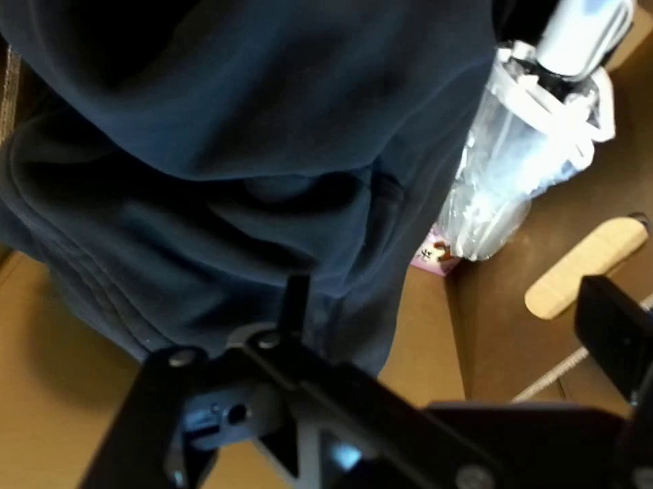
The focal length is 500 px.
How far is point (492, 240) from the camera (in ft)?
1.498

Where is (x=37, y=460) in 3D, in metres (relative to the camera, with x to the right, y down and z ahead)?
(-0.173, 0.130, 0.310)

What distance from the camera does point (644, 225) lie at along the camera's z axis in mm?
317

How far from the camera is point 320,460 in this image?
10.0 centimetres

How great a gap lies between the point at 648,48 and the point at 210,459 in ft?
1.570

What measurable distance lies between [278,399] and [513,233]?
1.284ft

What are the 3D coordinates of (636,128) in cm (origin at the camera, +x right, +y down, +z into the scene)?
(24.1, -9.1, 37.6)

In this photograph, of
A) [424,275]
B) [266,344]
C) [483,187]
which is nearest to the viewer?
[266,344]

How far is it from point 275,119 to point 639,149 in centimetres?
30.4

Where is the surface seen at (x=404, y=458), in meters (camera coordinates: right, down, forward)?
(0.011, 0.031, 0.073)

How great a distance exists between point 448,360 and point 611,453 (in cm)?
37.4

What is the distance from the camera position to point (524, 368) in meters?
0.361

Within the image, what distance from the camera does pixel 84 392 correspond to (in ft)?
1.119

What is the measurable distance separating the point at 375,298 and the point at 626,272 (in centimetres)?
16.9

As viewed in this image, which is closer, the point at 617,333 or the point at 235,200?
the point at 617,333

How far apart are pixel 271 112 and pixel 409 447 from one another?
0.145 metres

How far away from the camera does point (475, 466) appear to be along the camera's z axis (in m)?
0.070

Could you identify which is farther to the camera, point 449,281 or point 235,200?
point 449,281

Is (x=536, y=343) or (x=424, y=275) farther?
(x=424, y=275)

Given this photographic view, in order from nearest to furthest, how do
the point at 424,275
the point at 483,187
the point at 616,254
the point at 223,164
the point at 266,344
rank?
the point at 266,344, the point at 223,164, the point at 616,254, the point at 483,187, the point at 424,275

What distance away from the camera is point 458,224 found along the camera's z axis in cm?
46.1

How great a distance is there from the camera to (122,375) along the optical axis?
0.358m

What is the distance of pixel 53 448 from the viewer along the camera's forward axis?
316mm
